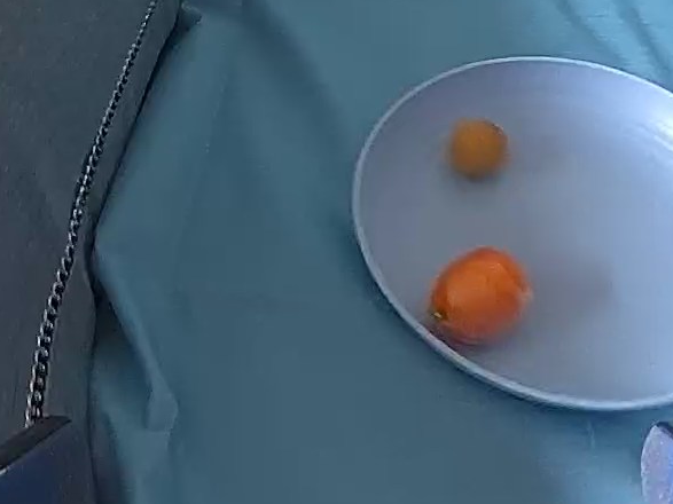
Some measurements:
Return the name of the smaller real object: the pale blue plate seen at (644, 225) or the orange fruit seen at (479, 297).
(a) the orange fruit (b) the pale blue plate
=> (a) the orange fruit
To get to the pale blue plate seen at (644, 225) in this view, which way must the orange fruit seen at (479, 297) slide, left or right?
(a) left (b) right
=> (b) right
